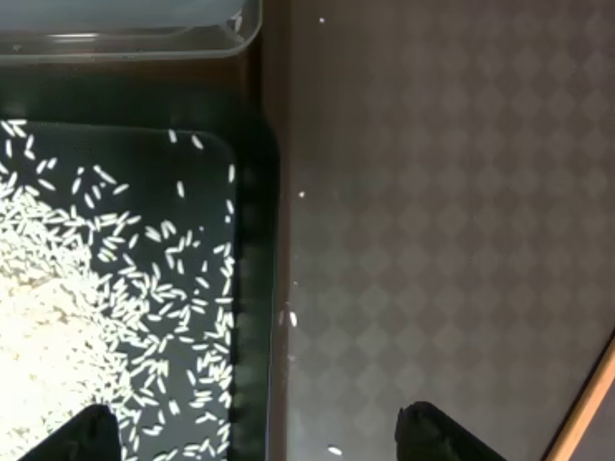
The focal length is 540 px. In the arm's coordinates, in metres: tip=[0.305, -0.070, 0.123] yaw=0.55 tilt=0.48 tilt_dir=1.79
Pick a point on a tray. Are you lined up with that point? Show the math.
Tray: at (120, 113)
Where the gripper would land: (199, 320)
Error right in the image ≈ -0.033 m
Error up in the image ≈ 0.082 m
Image right, in the arm's axes = (cos(yaw), sin(yaw)) = (cos(0.55), sin(0.55)) = (0.853, 0.523)
Image up, in the arm's axes = (-sin(yaw), cos(yaw)) = (-0.523, 0.853)
Move = error right * image right + error up * image up = -0.033 * (0.853, 0.523) + 0.082 * (-0.523, 0.853) = (-0.071, 0.053) m
Target = tip + move = (0.305, -0.070) + (-0.071, 0.053) = (0.234, -0.017) m
Distance to move = sqrt((-0.071)^2 + 0.053^2) = 0.089 m
Lined up (within 0.02 m)? 0.089 >= 0.02, so no
